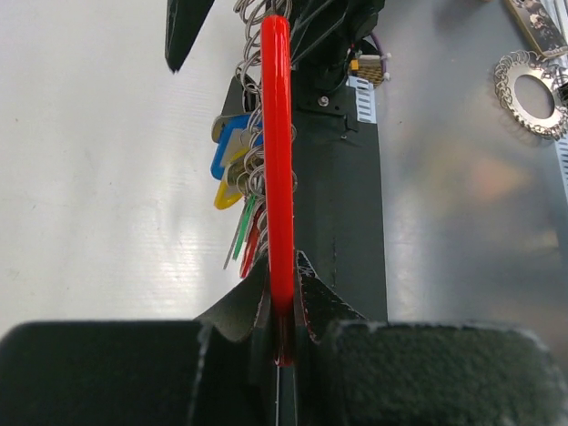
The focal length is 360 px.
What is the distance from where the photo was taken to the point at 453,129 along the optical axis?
1.754ft

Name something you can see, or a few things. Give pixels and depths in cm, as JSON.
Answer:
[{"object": "shiny metal sheet", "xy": [477, 221], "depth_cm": 49.9}, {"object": "keys", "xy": [233, 170], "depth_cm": 17.6}, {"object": "red clip", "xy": [278, 147], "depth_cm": 8.2}]

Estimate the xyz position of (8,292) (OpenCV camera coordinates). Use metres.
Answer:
(-0.256, 0.074, 0.330)

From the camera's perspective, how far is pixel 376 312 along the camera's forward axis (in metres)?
0.419

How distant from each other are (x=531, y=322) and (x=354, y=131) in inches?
13.94

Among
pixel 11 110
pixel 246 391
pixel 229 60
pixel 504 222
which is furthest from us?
pixel 504 222

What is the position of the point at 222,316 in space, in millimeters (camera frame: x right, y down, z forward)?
(-14, 23, 80)

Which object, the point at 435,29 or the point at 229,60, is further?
the point at 435,29

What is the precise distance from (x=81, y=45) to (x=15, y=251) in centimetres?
24.3

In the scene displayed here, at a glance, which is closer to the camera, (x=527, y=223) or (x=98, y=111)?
(x=98, y=111)

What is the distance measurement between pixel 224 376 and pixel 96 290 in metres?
0.356

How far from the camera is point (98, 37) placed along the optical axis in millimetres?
422

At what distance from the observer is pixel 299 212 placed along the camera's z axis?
1.412 ft

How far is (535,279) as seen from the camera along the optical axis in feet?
1.635

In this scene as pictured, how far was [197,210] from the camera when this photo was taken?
39.9 cm

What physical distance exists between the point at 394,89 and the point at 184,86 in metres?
0.300

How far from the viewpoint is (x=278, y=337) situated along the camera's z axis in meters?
0.101

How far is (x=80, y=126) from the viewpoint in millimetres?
389
